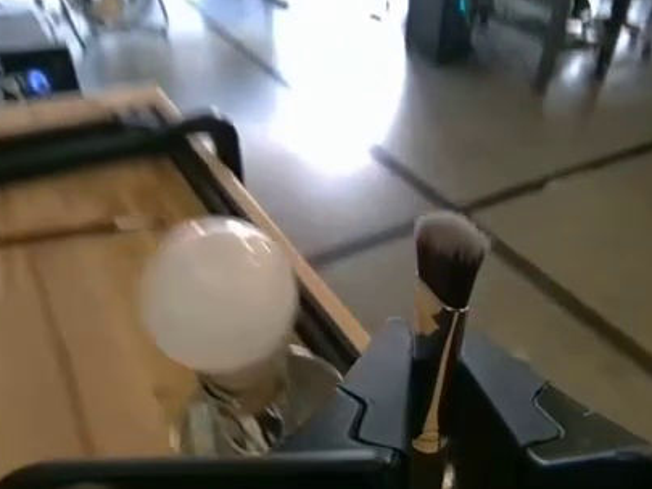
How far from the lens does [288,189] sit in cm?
208.0

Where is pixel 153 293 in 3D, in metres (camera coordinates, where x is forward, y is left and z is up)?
(0.199, 0.062, -0.018)

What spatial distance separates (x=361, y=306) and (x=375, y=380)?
151.3cm

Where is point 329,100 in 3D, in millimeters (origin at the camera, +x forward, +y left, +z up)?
(2738, -25, 743)

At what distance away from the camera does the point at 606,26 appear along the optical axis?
3.203m

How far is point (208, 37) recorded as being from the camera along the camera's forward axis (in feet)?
11.324

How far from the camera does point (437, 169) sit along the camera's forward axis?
2215mm

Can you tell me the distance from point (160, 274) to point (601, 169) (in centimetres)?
246.9

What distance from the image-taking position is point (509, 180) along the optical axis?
215.9cm

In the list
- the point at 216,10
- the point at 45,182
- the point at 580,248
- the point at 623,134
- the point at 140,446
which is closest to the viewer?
the point at 140,446

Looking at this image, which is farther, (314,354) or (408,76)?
(408,76)

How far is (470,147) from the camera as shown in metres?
2.383

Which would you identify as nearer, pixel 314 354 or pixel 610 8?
pixel 314 354

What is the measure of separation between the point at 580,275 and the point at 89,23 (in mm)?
3255

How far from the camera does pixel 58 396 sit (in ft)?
1.073

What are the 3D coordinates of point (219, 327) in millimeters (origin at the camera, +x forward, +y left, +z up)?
(197, 38, -31)

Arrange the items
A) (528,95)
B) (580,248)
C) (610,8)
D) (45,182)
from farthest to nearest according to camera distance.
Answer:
(610,8)
(528,95)
(580,248)
(45,182)

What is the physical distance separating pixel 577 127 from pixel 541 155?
0.430 metres

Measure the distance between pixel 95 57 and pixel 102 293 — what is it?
3.163 metres

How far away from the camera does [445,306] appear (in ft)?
0.263

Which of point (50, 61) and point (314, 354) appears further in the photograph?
point (50, 61)

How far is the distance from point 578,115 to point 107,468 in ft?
10.197

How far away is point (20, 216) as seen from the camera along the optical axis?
471mm
